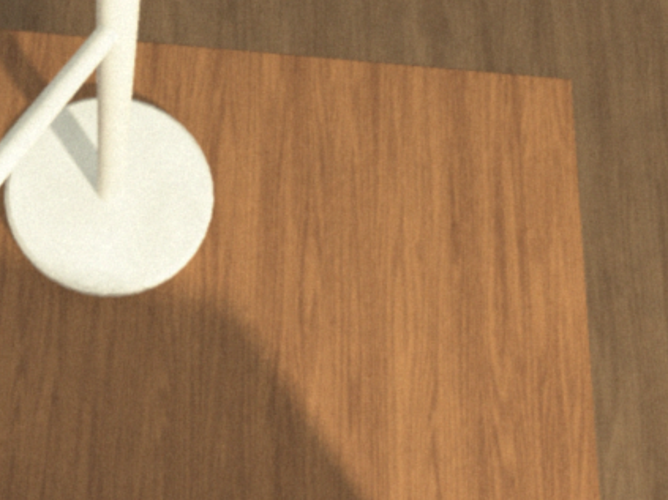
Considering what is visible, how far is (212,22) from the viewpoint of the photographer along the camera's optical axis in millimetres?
1622

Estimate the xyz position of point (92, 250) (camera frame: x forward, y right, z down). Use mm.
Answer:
(562, -143, 0)

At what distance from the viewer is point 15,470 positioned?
1.753ft

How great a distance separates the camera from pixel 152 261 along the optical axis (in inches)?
22.39

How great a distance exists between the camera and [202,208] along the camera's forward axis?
1.916 feet

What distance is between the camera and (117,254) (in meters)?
0.565

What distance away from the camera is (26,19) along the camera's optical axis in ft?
5.073

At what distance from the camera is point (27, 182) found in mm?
563

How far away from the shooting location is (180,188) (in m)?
0.584

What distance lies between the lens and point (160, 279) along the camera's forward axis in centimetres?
57.0

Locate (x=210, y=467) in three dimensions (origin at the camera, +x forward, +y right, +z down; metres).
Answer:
(0.561, -0.072, 0.126)
